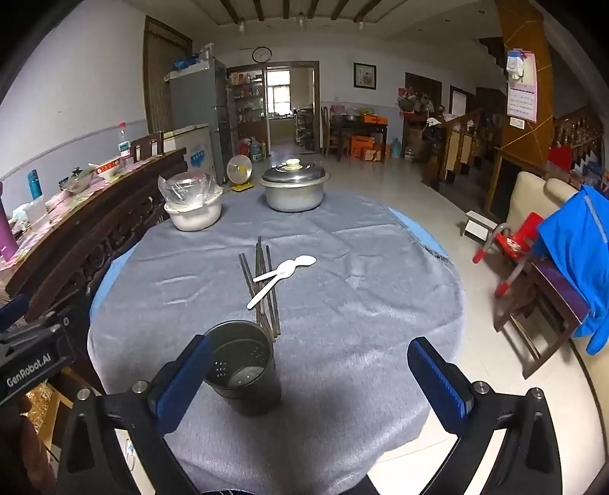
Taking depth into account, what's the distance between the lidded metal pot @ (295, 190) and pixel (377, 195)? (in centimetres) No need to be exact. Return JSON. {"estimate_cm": 208}
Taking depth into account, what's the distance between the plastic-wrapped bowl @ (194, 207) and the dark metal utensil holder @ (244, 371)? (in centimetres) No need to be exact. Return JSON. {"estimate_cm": 45}
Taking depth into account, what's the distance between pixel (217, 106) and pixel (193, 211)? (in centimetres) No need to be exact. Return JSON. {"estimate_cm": 267}
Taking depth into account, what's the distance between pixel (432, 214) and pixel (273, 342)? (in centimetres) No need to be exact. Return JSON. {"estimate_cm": 229}
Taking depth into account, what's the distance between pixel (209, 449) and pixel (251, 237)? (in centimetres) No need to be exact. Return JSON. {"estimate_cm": 47}
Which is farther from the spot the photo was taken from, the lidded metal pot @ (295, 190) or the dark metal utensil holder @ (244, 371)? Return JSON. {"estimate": "lidded metal pot"}
